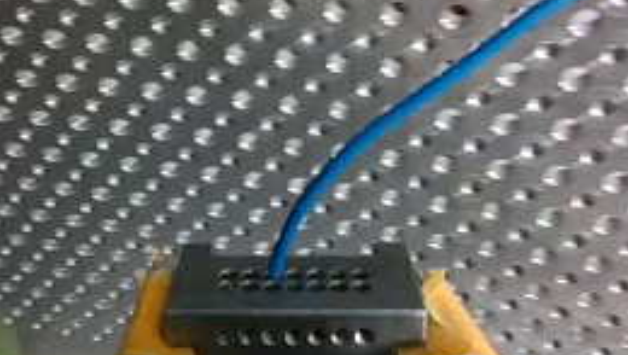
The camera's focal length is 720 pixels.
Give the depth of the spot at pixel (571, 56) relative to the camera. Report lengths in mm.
245 millimetres
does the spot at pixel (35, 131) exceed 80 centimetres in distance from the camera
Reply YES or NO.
NO
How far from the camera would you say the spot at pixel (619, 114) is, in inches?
10.0 inches
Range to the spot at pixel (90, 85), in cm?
30.5 centimetres
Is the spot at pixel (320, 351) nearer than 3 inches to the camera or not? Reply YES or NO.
NO
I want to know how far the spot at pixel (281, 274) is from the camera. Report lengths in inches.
4.8 inches
